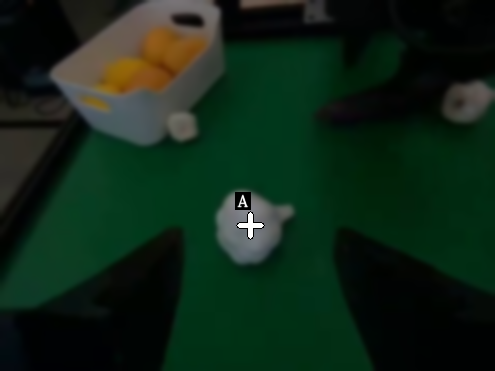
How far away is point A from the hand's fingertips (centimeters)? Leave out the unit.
15.1

